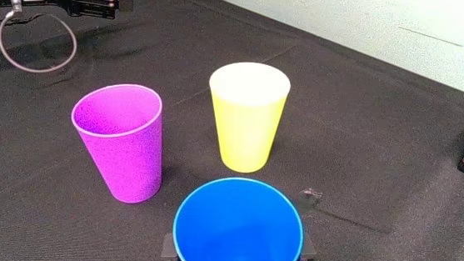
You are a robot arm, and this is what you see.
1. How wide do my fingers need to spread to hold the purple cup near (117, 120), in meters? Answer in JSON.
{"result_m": 0.053}
